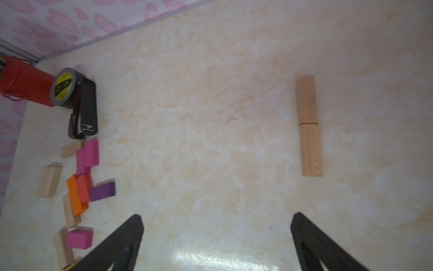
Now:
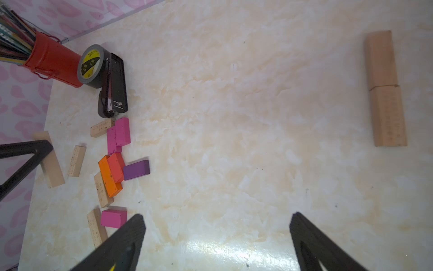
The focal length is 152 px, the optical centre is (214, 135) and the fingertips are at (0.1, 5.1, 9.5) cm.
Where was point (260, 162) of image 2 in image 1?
[211, 186]
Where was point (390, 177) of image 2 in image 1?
[312, 203]
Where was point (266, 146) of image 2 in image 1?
[216, 172]
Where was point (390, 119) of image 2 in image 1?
[311, 153]
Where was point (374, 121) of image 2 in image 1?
[301, 153]
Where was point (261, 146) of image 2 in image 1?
[212, 172]
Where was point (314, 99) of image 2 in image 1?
[256, 131]
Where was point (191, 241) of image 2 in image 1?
[149, 261]
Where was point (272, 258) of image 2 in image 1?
out of view
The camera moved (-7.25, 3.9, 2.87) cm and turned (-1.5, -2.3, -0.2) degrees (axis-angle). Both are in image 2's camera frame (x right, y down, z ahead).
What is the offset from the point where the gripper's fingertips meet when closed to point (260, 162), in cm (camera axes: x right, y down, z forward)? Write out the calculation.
Same point in image 1: (211, 186)
Lens distortion: small
Corrected for the turn = (211, 186) rotated by (1.5, 2.3, 0.2) degrees = (217, 182)
Shift in x = 217 − 260 = -43 px
Pixels from centre = 217 − 214 = 3 px
Depth = (focal length × move right − pixels from centre × move ahead) ÷ shift = (152 × (-7.25) − 3 × 2.87) ÷ (-43) = (-1102 − 8.61) ÷ (-43) = -1110.61 ÷ (-43) = 25.8 cm
Right of the camera ≈ 7.8 cm
Down from the camera ≈ 4.2 cm
Offset = (right, down, depth) − fingertips = (7.8, 4.2, 25.8) − (0.1, 5.1, 9.5) = (7.7, -0.9, 16.3) cm
Between the fingers? no
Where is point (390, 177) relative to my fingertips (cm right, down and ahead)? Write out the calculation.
Same point in image 1: (312, 203)
Lens distortion: small
Corrected for the turn = (312, 203) rotated by (1.5, 2.3, 0.2) degrees = (319, 200)
Shift in x = 319 − 390 = -71 px
Pixels from centre = 319 − 214 = 105 px
Depth = (focal length × move right − pixels from centre × move ahead) ÷ shift = (152 × (-7.25) − 105 × 2.87) ÷ (-71) = (-1102 − 301.35) ÷ (-71) = -1403.35 ÷ (-71) = 19.8 cm
Right of the camera ≈ 23.1 cm
Down from the camera ≈ 5.1 cm
Offset = (right, down, depth) − fingertips = (23.1, 5.1, 19.8) − (0.1, 5.1, 9.5) = (23.0, 0.0, 10.3) cm
Between the fingers? no
